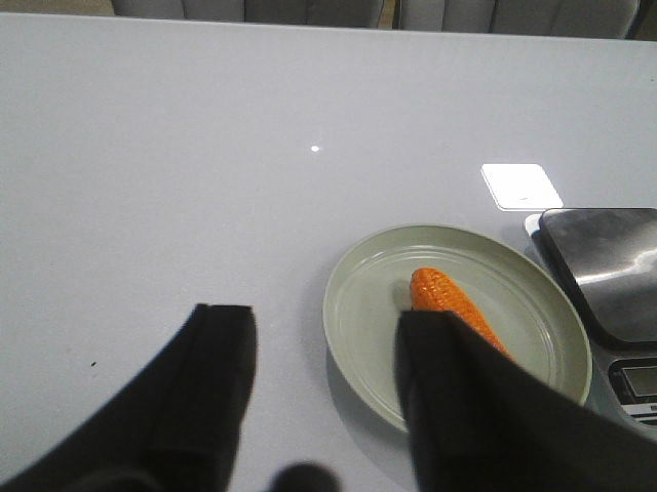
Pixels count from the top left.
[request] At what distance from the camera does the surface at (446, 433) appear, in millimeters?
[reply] 81
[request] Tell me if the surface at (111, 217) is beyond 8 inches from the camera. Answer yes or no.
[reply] yes
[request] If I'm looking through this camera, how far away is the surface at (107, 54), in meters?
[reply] 0.669
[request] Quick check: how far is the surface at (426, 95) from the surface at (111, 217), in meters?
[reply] 0.423
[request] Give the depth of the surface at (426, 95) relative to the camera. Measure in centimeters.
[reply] 67.1
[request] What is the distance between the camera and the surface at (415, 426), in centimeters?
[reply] 9.5
